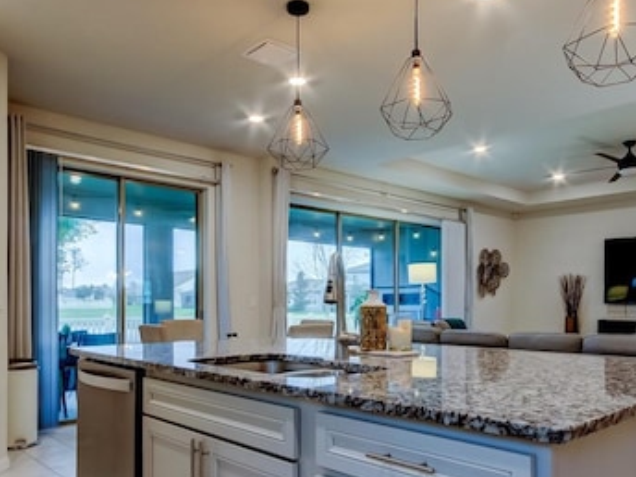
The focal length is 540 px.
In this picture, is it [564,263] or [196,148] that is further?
[564,263]

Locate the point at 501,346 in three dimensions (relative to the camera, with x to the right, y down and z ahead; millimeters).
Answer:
(1458, 865, 4190)

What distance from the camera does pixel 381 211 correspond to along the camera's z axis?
7.72 meters

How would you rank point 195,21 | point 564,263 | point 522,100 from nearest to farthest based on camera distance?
point 195,21 → point 522,100 → point 564,263

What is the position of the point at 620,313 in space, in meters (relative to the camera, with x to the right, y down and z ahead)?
(4.65, 1.17, 8.18)

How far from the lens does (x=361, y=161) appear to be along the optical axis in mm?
6369

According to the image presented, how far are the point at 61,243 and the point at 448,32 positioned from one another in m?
3.75

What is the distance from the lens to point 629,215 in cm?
832

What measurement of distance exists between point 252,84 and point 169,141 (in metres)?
1.72

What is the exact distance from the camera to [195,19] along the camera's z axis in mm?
3255

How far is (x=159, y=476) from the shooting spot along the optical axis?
6.23 feet

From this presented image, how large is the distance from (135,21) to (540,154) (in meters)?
5.04

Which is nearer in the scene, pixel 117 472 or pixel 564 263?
pixel 117 472

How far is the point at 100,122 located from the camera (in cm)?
507

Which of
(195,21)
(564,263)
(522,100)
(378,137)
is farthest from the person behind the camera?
(564,263)

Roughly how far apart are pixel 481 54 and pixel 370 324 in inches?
87.7

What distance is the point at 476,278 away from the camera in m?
8.64

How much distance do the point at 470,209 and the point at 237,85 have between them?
5.50 meters

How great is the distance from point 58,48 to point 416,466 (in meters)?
3.60

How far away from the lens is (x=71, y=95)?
4.42 m

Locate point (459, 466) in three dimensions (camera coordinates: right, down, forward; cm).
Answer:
(29, 46, 105)

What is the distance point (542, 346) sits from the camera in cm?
389

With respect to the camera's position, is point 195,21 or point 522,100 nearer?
point 195,21
